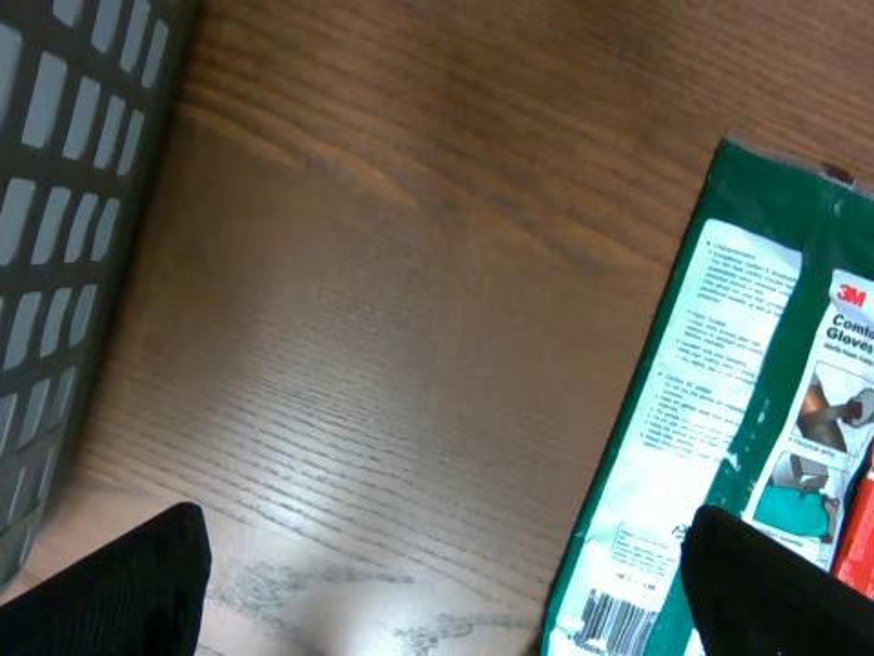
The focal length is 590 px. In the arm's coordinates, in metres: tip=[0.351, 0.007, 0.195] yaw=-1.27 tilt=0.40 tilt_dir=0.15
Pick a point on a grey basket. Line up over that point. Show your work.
Grey basket: pixel (13, 88)
Where the gripper would land: (414, 368)
Gap right in the picture ≈ -0.107 m
Gap up in the picture ≈ 0.091 m
Picture right, in the arm's axes = (cos(yaw), sin(yaw)) = (cos(-1.27), sin(-1.27)) = (0.296, -0.955)
Picture up, in the arm's axes = (-sin(yaw), cos(yaw)) = (0.955, 0.296)
Move = gap right × picture right + gap up × picture up = -0.107 × (0.296, -0.955) + 0.091 × (0.955, 0.296) = (0.055, 0.129) m
New position = tip + move = (0.351, 0.007) + (0.055, 0.129) = (0.406, 0.136) m
Distance to move = √(0.055² + 0.129²) = 0.140 m
Lined up before moving (within 0.02 m)? 0.140 ≥ 0.02, so no
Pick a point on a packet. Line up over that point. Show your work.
Packet: pixel (794, 312)
Where the gripper would land: (414, 368)
Gap right in the picture ≈ 0.186 m
Gap up in the picture ≈ 0.030 m
Picture right, in the arm's axes = (cos(yaw), sin(yaw)) = (cos(-1.27), sin(-1.27)) = (0.296, -0.955)
Picture up, in the arm's axes = (-sin(yaw), cos(yaw)) = (0.955, 0.296)
Move = gap right × picture right + gap up × picture up = 0.186 × (0.296, -0.955) + 0.030 × (0.955, 0.296) = (0.084, -0.169) m
New position = tip + move = (0.351, 0.007) + (0.084, -0.169) = (0.435, -0.162) m
Distance to move = √(0.084² + (-0.169)²) = 0.189 m
Lined up before moving (within 0.02 m)? 0.189 ≥ 0.02, so no
